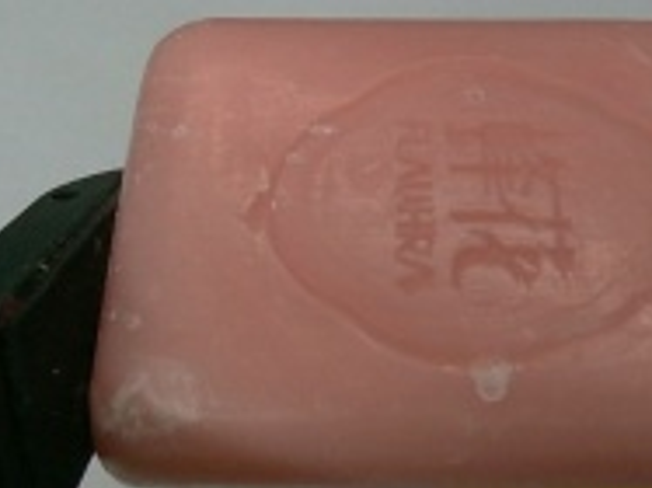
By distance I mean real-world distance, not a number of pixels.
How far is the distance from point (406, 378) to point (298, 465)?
0.042 ft

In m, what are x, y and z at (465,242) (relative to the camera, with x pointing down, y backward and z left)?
(0.000, -0.075, -0.014)

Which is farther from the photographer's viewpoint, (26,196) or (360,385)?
(26,196)

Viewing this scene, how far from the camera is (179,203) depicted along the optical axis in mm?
80

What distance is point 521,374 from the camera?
0.070 m

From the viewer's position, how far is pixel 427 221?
76 mm

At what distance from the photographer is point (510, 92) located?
8.1 cm

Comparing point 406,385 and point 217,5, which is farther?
point 217,5

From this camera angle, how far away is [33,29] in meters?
0.256

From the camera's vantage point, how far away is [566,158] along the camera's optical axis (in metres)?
0.078

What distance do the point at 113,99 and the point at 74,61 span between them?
0.075 ft

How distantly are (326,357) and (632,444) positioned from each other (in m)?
0.029

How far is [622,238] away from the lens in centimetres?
7.4

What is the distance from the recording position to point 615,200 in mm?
76

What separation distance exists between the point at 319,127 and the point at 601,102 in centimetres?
3.1

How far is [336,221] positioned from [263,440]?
0.87 inches

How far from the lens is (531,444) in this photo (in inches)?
2.74

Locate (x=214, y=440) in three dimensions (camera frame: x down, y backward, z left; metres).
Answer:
(0.018, -0.072, 0.010)

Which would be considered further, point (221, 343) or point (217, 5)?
point (217, 5)

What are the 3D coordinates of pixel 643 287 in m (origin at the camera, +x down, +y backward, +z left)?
(0.004, -0.072, -0.031)
